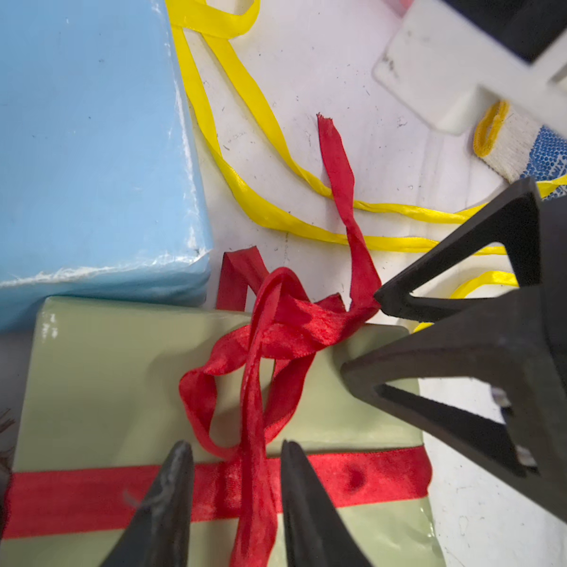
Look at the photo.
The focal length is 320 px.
Say someone nudges the glossy olive green box at pixel (109, 382) straight toward the middle of the picture. Would it slide left or right?
right
With the camera turning leftward, would whatever is at the centre of the current view leave the shot earlier or later than the smooth light blue box at pixel (2, 147)?
earlier
If the crinkled red satin bow at pixel (279, 320) were put where the loose yellow ribbon at pixel (257, 97) is and the loose yellow ribbon at pixel (257, 97) where the crinkled red satin bow at pixel (279, 320) is, would the loose yellow ribbon at pixel (257, 97) be moving toward the camera?
yes
Printing this photo line by line beginning at the top, would the crinkled red satin bow at pixel (279, 320) start printing earlier than the loose yellow ribbon at pixel (257, 97)?
no
Would a gripper entering from the right border of the photo reach the smooth light blue box at pixel (2, 147) sooner than one entering from the left border?
no
